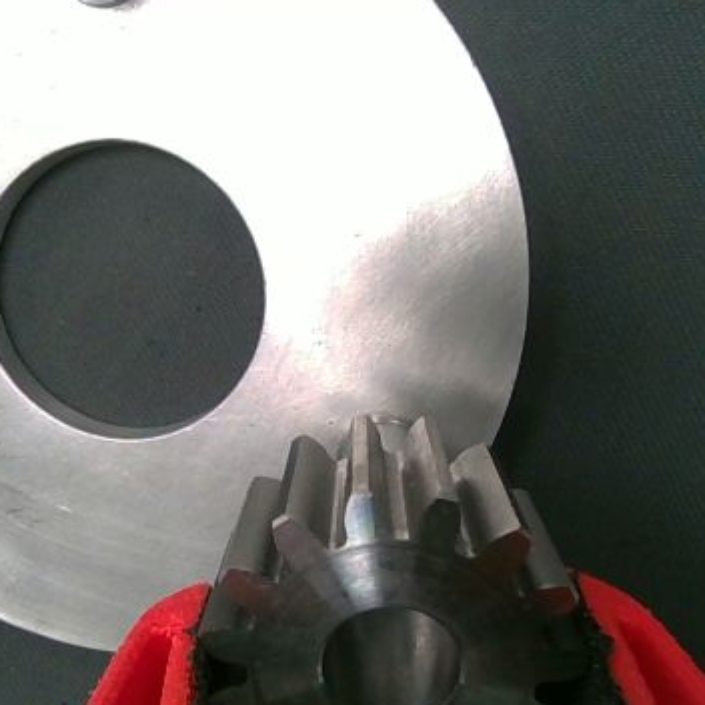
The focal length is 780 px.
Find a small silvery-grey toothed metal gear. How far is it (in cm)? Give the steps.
Pixel: (393, 601)
Edges: (204, 621), (577, 595)
Apparent size = √((577 - 204)² + (621 - 595)²) = 374 px
Actual size ≈ 3.9 cm
Distance from the camera = focal length × actual size / apparent size = 780 × 3.9 / 374 = 8.1 cm
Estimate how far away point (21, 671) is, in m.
0.15
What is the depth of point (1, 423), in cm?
13.5
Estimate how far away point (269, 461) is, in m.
0.13
